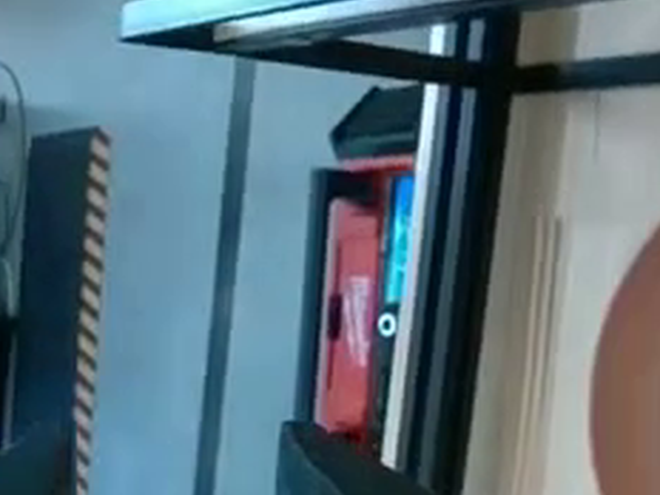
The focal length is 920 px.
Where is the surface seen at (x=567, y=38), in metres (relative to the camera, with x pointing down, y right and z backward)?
(-0.077, 0.085, -0.379)

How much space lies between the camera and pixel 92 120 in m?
2.469

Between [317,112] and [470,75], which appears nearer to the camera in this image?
[470,75]

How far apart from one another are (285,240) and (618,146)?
1.494 metres

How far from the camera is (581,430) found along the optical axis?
0.362 meters

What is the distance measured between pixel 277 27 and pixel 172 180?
1934 mm

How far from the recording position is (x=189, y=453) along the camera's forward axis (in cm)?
204.1

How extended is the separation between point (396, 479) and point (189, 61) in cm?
212.1

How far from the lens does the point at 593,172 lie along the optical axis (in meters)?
0.367

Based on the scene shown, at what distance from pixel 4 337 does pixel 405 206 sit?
1.989 metres

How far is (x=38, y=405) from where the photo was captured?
2595 millimetres

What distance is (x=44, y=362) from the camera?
101.41 inches

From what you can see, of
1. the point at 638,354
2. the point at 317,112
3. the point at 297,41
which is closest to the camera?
the point at 297,41

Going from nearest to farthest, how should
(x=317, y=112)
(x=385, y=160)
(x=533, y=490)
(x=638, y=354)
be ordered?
(x=638, y=354) < (x=533, y=490) < (x=385, y=160) < (x=317, y=112)

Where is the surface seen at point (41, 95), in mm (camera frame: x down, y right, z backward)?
(-470, -877, -2730)

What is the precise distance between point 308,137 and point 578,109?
4.768 feet

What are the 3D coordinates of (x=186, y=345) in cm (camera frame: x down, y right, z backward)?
(22.3, -32.8, -207.6)

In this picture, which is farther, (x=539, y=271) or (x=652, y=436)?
(x=539, y=271)

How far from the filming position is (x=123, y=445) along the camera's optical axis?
7.404 ft

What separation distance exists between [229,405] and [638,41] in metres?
1.667

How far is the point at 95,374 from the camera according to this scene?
2390mm

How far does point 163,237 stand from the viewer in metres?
2.175

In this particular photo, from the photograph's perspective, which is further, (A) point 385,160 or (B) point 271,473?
(B) point 271,473
